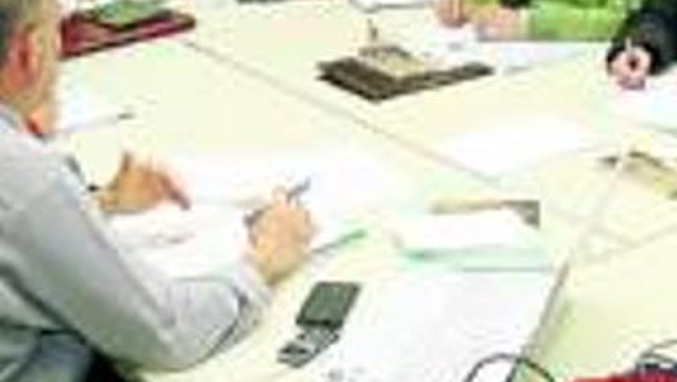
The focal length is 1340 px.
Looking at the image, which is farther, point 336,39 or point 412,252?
point 336,39

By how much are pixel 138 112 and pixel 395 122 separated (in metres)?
0.51

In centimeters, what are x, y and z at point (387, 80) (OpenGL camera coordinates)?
(10, 22, -268)

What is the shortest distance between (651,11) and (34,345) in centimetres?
173

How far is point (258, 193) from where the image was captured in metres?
2.14

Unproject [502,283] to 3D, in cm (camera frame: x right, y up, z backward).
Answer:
(21, -12, -173)

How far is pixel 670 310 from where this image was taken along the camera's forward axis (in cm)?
171

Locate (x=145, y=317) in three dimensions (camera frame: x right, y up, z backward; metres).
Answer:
(-0.23, -0.15, -1.60)

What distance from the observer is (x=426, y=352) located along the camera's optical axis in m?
1.60

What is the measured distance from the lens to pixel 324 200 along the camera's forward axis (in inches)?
83.2

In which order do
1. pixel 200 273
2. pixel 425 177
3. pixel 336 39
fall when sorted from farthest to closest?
pixel 336 39, pixel 425 177, pixel 200 273

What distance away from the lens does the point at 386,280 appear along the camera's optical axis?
183cm

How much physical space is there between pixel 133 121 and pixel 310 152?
1.37 ft

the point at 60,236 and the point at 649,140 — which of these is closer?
the point at 60,236

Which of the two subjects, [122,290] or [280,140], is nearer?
[122,290]

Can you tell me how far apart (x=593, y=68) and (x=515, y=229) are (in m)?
0.99

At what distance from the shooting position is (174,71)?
113 inches

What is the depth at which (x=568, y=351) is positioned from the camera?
164 centimetres

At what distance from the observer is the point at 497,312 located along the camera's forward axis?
1657 millimetres

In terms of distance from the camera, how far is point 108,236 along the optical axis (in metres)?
1.59

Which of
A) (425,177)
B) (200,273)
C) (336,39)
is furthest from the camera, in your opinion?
(336,39)

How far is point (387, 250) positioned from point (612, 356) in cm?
43

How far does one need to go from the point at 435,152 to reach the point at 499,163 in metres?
0.12
